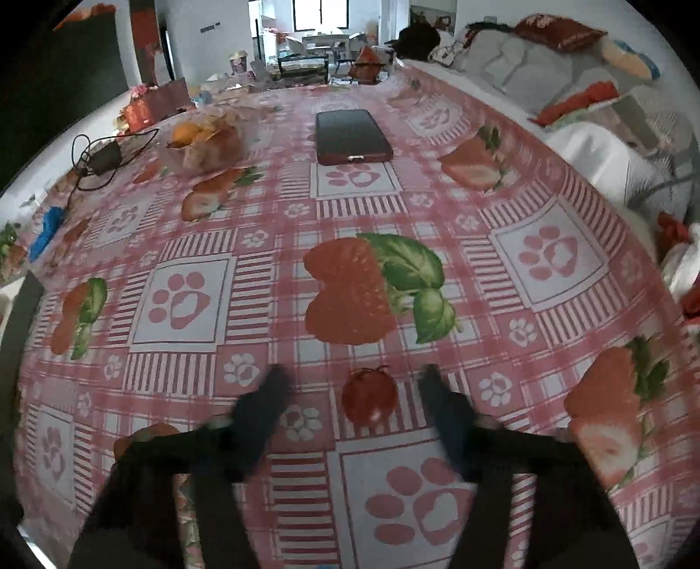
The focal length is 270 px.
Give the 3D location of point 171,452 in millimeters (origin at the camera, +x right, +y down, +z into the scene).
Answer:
(-53, 45, 56)

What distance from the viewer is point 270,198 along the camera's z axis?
207 millimetres

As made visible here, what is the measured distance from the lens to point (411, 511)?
8.8cm

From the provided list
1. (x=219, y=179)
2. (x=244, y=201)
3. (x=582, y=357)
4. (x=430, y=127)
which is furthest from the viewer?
(x=430, y=127)

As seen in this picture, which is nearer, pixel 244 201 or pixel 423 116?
pixel 244 201

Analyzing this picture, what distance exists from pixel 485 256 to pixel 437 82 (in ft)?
0.954

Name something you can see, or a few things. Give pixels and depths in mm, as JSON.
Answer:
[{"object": "bowl", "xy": [205, 145], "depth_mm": 207}, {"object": "dark phone", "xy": [352, 135], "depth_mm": 259}, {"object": "small red tomato-like fruit", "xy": [370, 396], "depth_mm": 104}]

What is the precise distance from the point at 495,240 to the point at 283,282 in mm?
150

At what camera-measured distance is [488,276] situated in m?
0.158

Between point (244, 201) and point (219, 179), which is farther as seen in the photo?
point (219, 179)

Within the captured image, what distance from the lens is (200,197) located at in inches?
8.42

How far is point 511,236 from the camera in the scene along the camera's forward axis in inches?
6.76

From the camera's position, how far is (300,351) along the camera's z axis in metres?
0.133

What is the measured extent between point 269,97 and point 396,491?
61.9 centimetres

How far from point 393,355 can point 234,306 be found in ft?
0.308

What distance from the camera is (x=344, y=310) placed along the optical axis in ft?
0.479

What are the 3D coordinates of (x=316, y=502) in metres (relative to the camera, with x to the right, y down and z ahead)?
(-0.016, 0.088, 0.091)

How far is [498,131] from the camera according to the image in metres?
0.195
